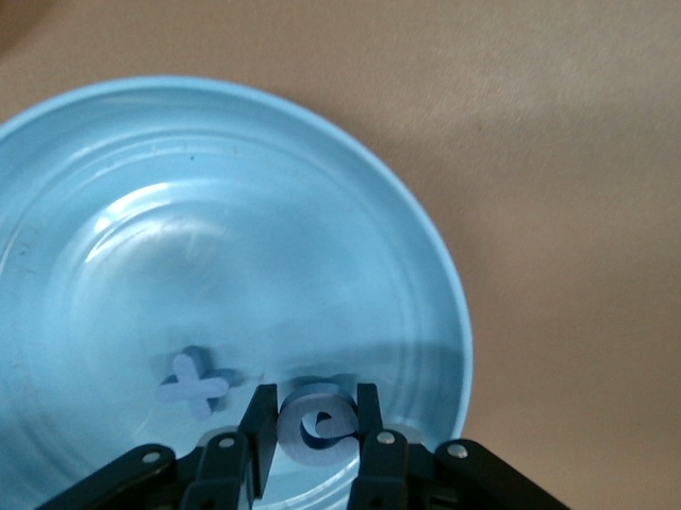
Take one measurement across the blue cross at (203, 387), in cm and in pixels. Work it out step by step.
True size: about 2.1 cm
Edges: (173, 371), (220, 397)
Size in the image = sqrt((220 - 173)^2 + (397 - 371)^2) = 54 px
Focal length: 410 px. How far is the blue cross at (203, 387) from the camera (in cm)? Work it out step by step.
Distance = focal length * true size / size in the image = 410 * 2.1 / 54 = 15.9 cm
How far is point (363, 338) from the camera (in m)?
0.16
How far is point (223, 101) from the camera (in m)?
0.13
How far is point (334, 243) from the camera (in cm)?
15.5
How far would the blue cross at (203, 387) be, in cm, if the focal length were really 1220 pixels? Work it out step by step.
Distance = focal length * true size / size in the image = 1220 * 2.1 / 54 = 47.4 cm
